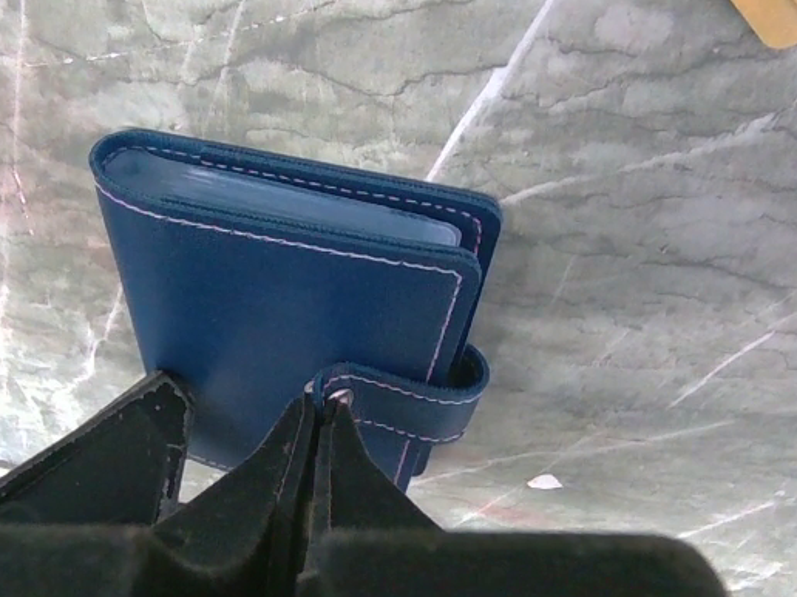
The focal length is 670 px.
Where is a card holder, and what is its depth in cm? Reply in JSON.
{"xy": [291, 303], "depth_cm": 13.4}
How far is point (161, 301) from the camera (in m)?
0.14
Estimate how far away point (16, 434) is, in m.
0.25
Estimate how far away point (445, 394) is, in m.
0.14
